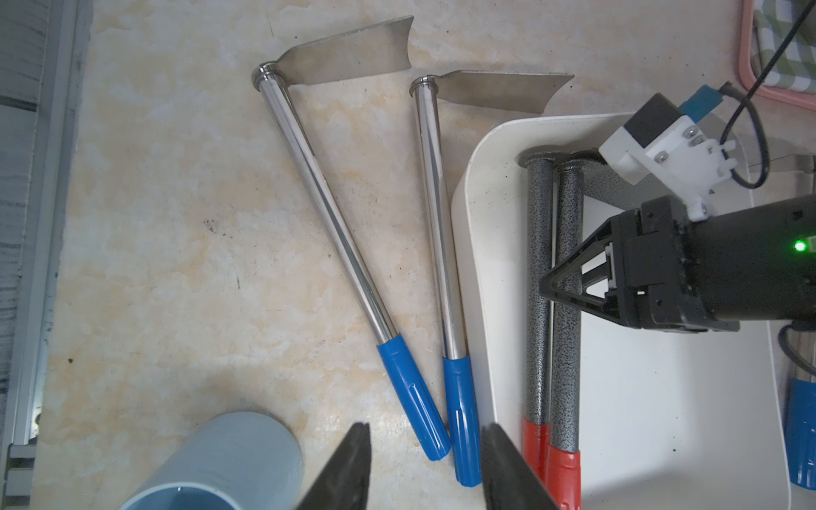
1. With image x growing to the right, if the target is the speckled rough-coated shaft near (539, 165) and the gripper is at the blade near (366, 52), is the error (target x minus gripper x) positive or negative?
Positive.
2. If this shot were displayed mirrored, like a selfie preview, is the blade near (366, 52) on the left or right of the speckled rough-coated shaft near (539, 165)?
Right.
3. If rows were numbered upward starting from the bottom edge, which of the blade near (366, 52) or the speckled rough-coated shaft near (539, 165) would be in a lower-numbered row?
The speckled rough-coated shaft.
